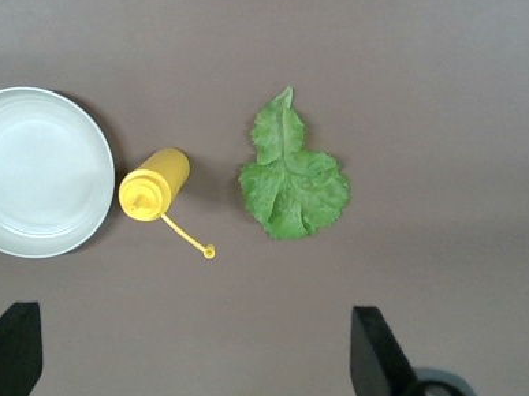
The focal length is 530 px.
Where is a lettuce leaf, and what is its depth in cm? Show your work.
Location: (294, 178)
Opposite edges: (253, 123), (319, 228)
Apparent size = √((319 − 253)² + (228 − 123)²) = 124 px
Physical size ≈ 14.1 cm
Depth = focal length × physical size / apparent size = 530 × 14.1 / 124 = 60.3 cm
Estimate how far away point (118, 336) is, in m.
0.645
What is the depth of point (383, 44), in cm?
58.5
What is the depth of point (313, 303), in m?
0.628
